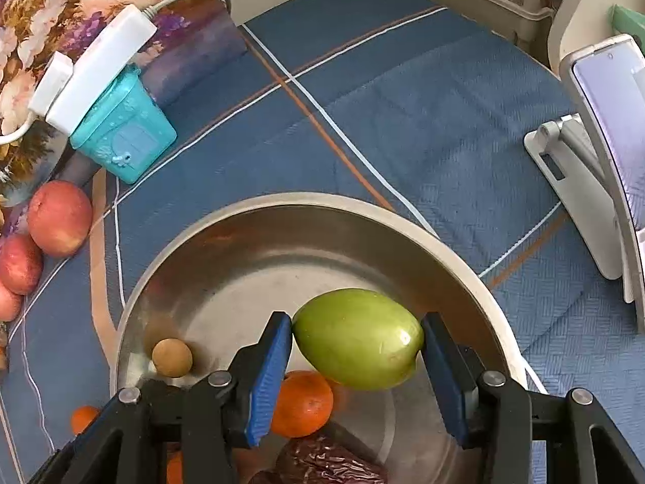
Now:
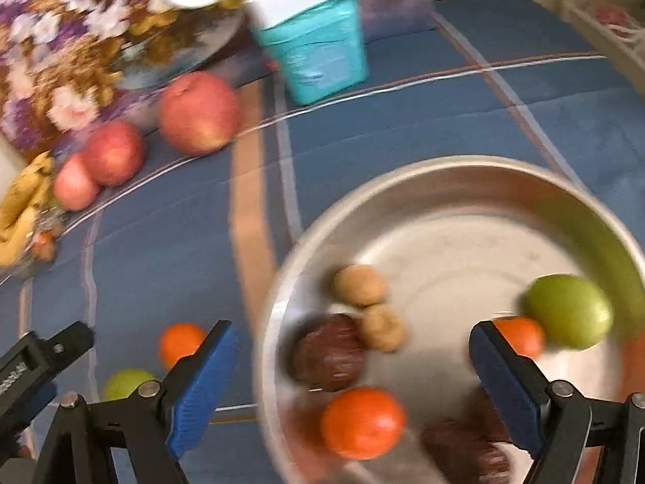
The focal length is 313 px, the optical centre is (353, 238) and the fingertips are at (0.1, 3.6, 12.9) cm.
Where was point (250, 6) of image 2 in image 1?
[51, 122]
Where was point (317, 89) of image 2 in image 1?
[133, 168]
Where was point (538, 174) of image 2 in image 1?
[299, 202]
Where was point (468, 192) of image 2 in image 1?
[244, 242]
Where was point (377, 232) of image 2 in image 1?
[187, 301]
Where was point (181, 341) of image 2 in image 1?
[81, 421]
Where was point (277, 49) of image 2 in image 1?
[85, 148]
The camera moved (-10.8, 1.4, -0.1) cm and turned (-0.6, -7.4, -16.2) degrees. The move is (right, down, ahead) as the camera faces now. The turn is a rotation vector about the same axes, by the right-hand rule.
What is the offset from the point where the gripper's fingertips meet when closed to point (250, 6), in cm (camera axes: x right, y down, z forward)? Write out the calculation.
Same point in image 1: (51, 122)
Lens distortion: too large to triangulate
Depth ≈ 17.1 cm
Right of the camera ≈ -7.4 cm
Down from the camera ≈ -16.8 cm
Offset = (right, down, depth) - fingertips = (-7.4, -16.8, 17.1) - (0.1, 3.6, 12.9) = (-7.5, -20.4, 4.2) cm
If I closed now, would that point be between the fingertips? no
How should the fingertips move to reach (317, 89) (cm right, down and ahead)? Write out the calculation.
Same point in image 1: (133, 168)
Lens distortion: too large to triangulate
Depth ≈ 24.7 cm
Right of the camera ≈ -3.1 cm
Down from the camera ≈ -12.8 cm
Offset = (right, down, depth) - fingertips = (-3.1, -12.8, 24.7) - (0.1, 3.6, 12.9) = (-3.2, -16.4, 11.8) cm
If I closed now, would that point be between the fingertips? no
